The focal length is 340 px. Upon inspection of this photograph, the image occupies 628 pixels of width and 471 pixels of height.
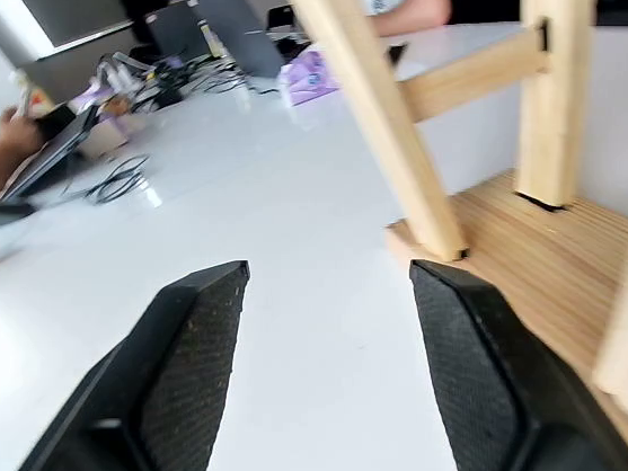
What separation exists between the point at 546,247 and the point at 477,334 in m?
0.202

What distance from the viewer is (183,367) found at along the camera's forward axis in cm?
6.1

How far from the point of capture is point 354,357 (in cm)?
22.6

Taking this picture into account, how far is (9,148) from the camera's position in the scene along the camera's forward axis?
733mm

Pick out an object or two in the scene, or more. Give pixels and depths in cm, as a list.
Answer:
- board (534, 237): 23.1 cm

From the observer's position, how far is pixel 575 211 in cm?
24.1

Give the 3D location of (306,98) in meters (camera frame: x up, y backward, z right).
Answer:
(0.283, -0.717, -0.016)

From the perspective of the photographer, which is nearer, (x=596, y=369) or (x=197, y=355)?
(x=197, y=355)

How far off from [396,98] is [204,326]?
160 mm

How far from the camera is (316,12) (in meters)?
0.165

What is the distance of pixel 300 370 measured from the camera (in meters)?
0.227

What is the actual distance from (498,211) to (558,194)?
38mm

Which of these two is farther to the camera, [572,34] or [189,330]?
[572,34]

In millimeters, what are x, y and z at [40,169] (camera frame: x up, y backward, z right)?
(121, -646, -506)

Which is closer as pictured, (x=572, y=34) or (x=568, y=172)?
(x=572, y=34)

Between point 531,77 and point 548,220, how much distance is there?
9.6 cm

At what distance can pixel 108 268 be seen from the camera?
37.1 cm

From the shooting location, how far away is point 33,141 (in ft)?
2.514
